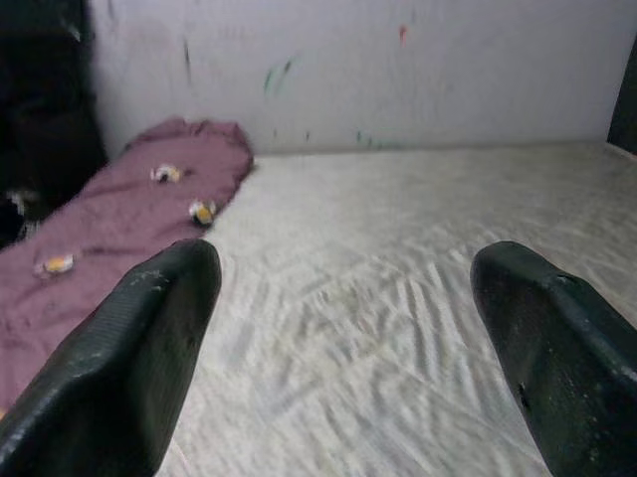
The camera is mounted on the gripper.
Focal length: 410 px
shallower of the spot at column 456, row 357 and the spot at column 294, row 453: the spot at column 294, row 453
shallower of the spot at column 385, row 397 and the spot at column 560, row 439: the spot at column 560, row 439
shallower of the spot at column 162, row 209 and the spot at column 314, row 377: the spot at column 314, row 377
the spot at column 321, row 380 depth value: 22.3 inches
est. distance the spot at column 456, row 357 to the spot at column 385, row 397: 5.1 inches
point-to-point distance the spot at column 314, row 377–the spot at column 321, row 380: 0.5 inches
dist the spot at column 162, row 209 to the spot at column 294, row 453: 29.1 inches
